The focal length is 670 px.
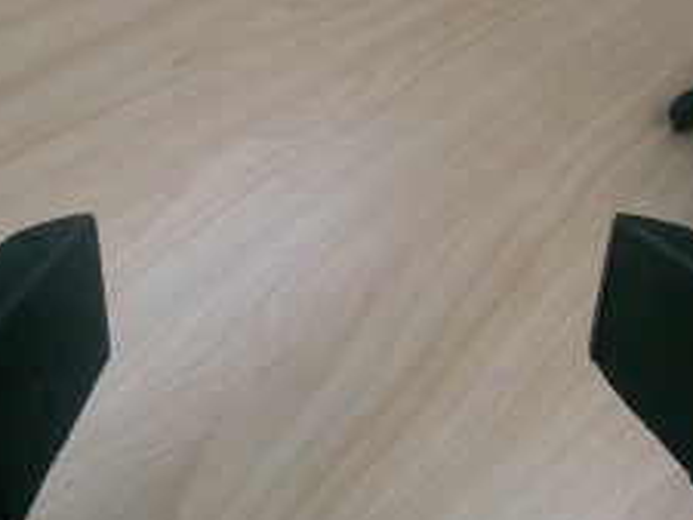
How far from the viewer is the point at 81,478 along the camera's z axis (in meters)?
0.23

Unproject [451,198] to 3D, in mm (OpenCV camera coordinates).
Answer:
(49, -29, 323)

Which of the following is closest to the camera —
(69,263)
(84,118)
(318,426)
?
(69,263)

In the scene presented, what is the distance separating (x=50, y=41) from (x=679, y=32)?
0.36 meters

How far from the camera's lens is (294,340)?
0.897 ft

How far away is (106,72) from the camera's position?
1.078ft

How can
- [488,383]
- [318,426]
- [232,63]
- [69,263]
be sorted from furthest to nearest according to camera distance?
[232,63], [488,383], [318,426], [69,263]

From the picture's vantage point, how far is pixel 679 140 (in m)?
0.37

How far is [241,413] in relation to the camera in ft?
0.83

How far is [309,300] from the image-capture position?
28.4 cm

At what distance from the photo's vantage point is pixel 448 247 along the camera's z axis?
30.9 centimetres

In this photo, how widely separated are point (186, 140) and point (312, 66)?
8.3 centimetres

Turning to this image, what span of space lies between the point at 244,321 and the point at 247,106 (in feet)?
0.39

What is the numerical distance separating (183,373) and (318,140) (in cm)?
13.5

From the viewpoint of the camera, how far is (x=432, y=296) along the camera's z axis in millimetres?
294

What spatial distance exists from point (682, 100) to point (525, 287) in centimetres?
14.3

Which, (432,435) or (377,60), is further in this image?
(377,60)

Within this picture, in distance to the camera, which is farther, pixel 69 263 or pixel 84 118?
pixel 84 118

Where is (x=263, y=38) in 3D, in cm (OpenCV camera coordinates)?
(-4.5, -11.9, 35.8)

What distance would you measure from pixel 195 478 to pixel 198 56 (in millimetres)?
213

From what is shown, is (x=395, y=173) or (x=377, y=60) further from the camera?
(x=377, y=60)

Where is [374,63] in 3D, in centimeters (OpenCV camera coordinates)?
(1.4, -10.6, 36.2)

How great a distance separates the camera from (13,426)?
7.5cm
